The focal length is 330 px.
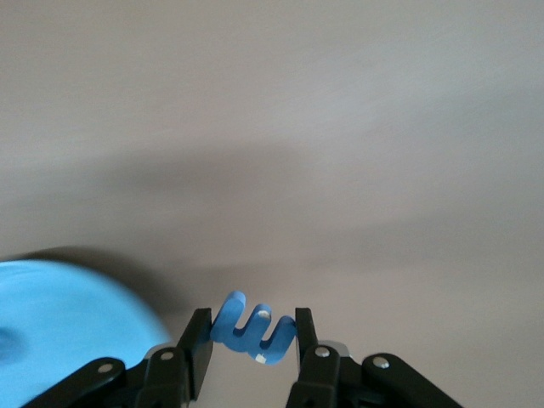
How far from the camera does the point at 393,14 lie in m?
0.22

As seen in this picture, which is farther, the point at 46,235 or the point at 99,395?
the point at 46,235

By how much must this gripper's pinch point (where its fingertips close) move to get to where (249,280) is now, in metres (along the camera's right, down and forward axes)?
(-0.008, -0.002, 0.090)

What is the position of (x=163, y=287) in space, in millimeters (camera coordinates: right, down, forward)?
(-85, 64, 253)

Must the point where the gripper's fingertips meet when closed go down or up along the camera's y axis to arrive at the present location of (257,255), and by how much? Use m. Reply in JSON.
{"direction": "up", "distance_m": 0.022}

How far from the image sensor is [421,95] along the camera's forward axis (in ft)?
0.76

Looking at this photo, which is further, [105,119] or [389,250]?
[389,250]

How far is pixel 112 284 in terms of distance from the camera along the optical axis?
0.24 meters

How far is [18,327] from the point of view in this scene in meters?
0.25

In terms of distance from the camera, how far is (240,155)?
0.773ft

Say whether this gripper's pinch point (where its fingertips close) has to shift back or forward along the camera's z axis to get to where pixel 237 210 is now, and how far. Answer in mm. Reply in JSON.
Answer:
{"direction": "forward", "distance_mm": 79}

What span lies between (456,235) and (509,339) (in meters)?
0.10

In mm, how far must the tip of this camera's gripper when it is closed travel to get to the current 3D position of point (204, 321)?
29

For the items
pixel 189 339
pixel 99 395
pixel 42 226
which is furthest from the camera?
pixel 42 226

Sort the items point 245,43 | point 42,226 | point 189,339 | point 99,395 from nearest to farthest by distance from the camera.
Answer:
point 99,395 → point 189,339 → point 245,43 → point 42,226

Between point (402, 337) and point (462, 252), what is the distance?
0.08 metres

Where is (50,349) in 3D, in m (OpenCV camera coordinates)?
(-0.175, 0.113, 0.255)

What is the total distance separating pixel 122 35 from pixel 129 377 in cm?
21.1

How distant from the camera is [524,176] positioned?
24.3 cm

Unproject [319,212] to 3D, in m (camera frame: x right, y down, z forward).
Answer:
(0.034, 0.005, 0.245)

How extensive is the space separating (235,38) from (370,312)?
0.743 ft

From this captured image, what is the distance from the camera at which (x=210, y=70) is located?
0.735 feet

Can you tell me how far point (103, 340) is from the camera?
0.834 ft

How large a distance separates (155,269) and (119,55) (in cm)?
15.4

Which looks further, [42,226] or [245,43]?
[42,226]

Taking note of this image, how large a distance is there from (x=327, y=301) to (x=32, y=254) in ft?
0.75

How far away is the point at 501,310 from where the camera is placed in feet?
0.87
